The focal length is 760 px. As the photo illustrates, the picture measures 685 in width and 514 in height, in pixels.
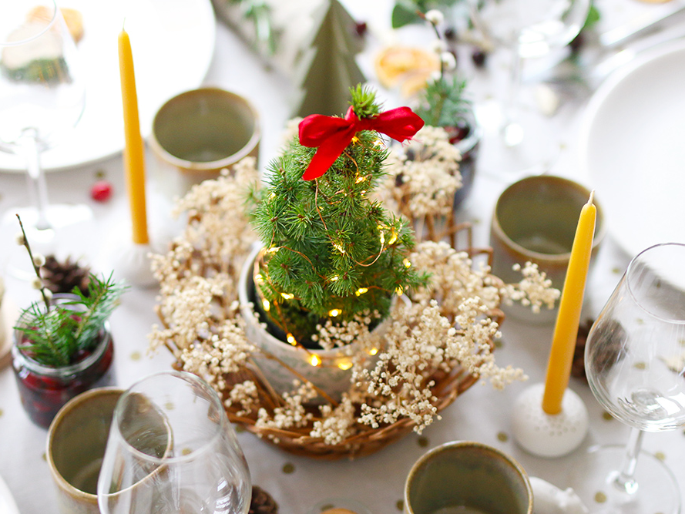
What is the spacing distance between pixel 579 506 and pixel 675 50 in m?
0.66

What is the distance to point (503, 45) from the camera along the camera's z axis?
38.2 inches

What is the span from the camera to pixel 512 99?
3.42 ft

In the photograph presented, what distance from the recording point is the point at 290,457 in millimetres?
760

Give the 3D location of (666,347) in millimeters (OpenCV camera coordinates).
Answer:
(259, 73, 605)

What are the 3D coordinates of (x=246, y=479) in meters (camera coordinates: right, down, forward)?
(-0.07, 0.17, 0.58)

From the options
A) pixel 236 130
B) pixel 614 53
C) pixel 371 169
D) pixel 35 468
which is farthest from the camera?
pixel 614 53

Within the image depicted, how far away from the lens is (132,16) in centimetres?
112

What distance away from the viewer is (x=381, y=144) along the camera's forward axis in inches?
24.1

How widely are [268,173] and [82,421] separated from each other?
0.92ft

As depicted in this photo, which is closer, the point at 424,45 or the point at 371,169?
the point at 371,169

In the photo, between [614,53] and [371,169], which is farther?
[614,53]

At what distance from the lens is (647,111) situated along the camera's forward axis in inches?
39.7

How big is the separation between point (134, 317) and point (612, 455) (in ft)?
1.75

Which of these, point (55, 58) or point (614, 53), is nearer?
point (55, 58)

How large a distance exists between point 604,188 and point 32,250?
27.5 inches

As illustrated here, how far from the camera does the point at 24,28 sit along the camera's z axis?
2.51ft

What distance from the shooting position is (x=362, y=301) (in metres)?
0.67

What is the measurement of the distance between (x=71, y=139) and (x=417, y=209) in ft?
1.55

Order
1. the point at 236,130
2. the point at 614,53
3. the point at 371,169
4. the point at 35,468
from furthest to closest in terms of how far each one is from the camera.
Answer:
the point at 614,53, the point at 236,130, the point at 35,468, the point at 371,169

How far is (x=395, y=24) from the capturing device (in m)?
1.09

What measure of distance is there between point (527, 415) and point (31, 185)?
61cm

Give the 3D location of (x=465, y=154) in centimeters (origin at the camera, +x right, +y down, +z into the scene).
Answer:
(14, -12, 88)
